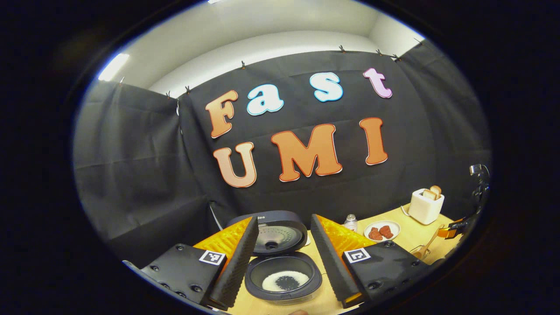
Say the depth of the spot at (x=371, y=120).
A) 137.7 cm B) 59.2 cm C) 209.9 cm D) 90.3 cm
B
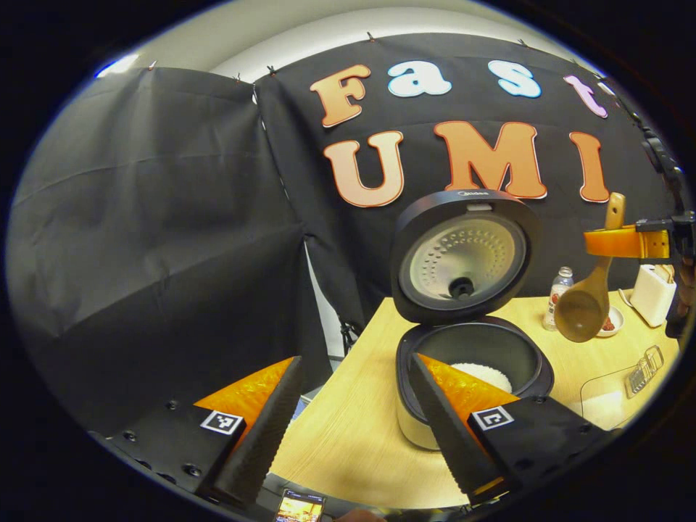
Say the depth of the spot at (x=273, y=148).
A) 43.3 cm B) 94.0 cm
B
